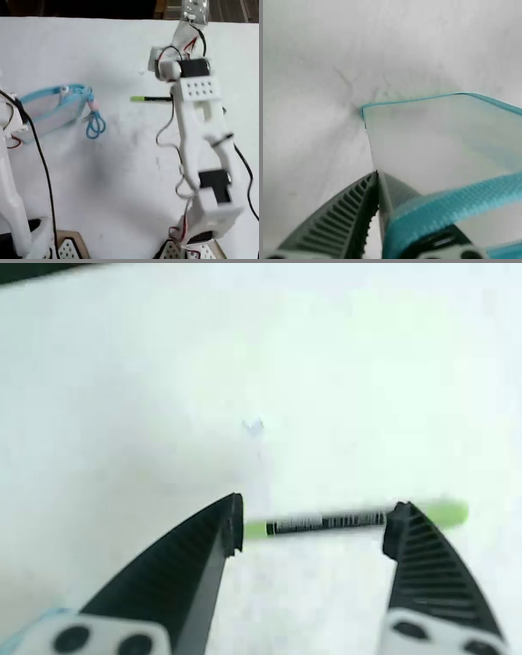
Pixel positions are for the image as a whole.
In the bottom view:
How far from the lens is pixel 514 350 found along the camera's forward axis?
24.3 cm

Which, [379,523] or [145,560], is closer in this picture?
[145,560]

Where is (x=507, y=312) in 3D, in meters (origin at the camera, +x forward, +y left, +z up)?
(0.250, -0.161, 0.095)

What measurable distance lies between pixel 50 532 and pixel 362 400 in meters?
0.239

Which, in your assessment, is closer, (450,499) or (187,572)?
(187,572)

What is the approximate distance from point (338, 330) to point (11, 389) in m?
0.268

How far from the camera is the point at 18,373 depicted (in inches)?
13.00

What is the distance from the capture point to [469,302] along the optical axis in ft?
0.845

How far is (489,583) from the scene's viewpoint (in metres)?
0.215

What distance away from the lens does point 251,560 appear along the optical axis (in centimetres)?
24.9

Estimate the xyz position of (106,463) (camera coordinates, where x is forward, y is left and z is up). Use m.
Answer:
(0.290, 0.113, -0.003)

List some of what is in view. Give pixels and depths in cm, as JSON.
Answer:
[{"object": "bench", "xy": [114, 379], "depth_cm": 30.7}, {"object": "green pen", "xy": [348, 523], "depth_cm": 24.0}]

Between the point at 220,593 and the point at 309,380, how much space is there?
0.500ft

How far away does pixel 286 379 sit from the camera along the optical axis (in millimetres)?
274

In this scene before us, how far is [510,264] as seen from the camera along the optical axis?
0.845ft

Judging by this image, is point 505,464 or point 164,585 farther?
point 505,464

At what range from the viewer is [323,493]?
249 millimetres

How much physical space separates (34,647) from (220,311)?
10.78 inches
